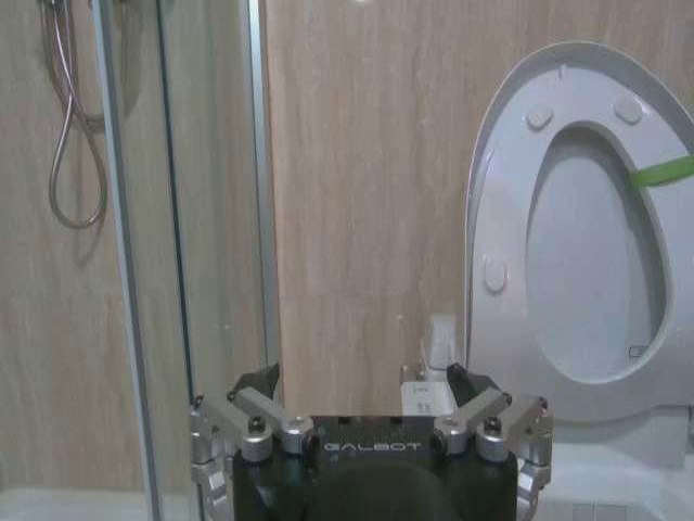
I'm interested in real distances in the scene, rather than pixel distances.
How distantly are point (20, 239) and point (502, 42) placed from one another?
51.40 inches

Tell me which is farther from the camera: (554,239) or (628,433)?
(554,239)

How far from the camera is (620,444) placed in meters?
0.491

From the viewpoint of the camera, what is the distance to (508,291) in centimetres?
51.7

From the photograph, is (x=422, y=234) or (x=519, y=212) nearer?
(x=519, y=212)

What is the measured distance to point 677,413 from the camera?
19.01 inches

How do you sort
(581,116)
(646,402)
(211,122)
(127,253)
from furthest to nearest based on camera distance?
(211,122) → (581,116) → (646,402) → (127,253)

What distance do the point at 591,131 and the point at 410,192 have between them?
1.247 feet

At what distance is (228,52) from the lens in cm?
72.1

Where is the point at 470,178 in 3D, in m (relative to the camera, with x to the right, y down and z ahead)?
(0.198, -0.106, 0.576)

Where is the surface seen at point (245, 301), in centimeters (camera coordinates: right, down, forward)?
(-23.9, 6.3, 81.1)

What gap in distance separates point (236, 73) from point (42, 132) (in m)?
0.574

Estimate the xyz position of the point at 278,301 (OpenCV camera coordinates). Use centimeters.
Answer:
(-18.2, 7.0, 90.1)

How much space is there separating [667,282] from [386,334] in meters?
0.539

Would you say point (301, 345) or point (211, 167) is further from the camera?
point (301, 345)

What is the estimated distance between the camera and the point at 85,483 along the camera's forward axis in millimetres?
1023

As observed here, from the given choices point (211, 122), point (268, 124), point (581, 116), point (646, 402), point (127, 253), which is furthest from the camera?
point (268, 124)

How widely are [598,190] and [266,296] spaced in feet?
2.342

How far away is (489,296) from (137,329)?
0.460m

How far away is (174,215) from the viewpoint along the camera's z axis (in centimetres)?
46.6

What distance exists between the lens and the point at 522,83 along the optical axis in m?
0.601

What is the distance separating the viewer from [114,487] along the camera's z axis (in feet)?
3.331

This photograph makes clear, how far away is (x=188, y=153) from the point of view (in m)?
0.536
